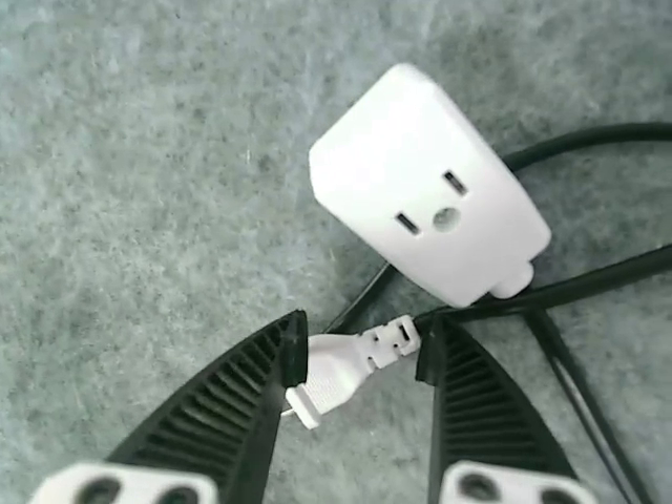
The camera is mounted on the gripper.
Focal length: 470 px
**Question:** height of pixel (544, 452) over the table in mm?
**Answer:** Approx. 41 millimetres.

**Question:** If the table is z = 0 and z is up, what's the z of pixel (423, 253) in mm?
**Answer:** Approx. 28 millimetres.

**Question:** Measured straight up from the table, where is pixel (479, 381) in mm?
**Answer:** Approx. 27 millimetres.

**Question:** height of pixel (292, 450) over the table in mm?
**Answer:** Approx. 0 millimetres.

